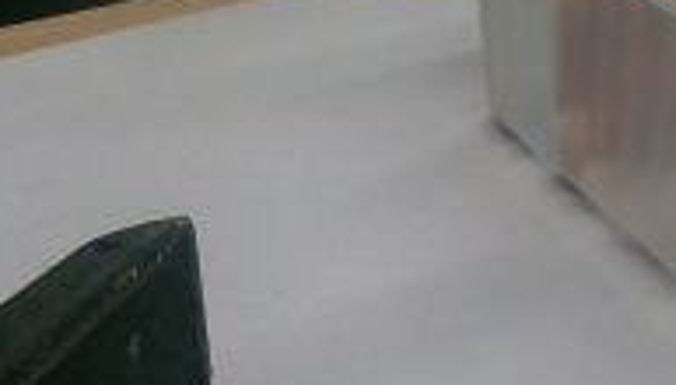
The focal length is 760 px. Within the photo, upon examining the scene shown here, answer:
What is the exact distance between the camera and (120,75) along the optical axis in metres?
0.391

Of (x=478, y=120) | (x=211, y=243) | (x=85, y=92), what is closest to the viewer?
(x=211, y=243)

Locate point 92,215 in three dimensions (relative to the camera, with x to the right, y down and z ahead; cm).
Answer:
(-8.9, 0.9, 30.3)

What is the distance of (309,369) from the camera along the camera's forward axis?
229 mm

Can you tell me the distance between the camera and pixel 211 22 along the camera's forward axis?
0.431 metres

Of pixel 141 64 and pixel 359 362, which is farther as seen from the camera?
pixel 141 64

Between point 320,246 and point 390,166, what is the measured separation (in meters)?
0.052

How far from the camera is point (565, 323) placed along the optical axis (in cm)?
22.8

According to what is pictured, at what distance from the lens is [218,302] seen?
0.847ft

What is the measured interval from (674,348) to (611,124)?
72mm

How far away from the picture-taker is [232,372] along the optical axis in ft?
0.763

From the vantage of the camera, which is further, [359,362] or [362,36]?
[362,36]

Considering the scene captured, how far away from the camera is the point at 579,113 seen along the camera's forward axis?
24.8cm

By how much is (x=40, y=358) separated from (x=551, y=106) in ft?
0.745

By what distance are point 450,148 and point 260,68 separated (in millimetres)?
118

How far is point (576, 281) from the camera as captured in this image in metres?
0.242

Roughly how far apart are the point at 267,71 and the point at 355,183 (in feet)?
0.343

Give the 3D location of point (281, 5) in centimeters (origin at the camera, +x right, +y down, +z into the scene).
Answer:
(-2.9, -10.5, 44.1)

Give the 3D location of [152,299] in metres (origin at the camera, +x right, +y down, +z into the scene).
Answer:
(-0.019, 0.011, 0.084)

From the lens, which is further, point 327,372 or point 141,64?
point 141,64

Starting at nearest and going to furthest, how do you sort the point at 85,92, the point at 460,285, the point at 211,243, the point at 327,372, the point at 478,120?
the point at 327,372
the point at 460,285
the point at 211,243
the point at 478,120
the point at 85,92

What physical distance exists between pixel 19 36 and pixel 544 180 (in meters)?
0.319

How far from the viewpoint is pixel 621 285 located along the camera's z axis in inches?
9.32
